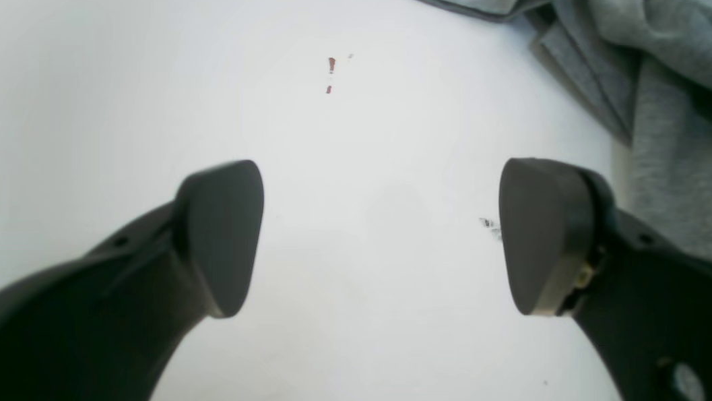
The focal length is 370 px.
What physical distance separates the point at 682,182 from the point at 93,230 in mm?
292

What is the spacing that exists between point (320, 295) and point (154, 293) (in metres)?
0.106

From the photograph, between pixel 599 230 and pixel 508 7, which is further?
pixel 508 7

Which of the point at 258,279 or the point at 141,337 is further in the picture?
the point at 258,279

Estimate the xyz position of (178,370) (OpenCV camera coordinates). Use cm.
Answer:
(-7.9, 7.7, 17.2)

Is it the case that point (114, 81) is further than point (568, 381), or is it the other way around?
point (114, 81)

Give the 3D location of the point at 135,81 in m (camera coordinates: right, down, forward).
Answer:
(-0.129, -0.070, 0.229)

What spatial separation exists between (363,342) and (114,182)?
6.23 inches

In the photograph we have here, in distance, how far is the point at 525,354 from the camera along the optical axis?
5.83 inches

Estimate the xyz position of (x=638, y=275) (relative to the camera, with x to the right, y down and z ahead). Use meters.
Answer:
(0.050, 0.013, 0.060)

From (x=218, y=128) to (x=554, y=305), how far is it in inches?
7.47

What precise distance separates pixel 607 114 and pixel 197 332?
228 mm

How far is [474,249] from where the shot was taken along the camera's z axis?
16.6cm

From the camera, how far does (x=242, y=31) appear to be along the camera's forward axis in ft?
0.756

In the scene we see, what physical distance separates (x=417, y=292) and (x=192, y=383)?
10.8cm

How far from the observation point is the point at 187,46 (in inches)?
9.16

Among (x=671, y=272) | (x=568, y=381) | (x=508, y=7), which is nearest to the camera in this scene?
(x=671, y=272)

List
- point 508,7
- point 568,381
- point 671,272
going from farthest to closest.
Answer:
point 508,7 > point 568,381 > point 671,272

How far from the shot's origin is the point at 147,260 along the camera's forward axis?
2.74 inches

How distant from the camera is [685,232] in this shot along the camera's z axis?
0.492 feet

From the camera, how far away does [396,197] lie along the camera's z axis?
0.181m

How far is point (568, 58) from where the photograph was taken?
0.602 feet

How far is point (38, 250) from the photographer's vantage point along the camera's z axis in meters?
0.203
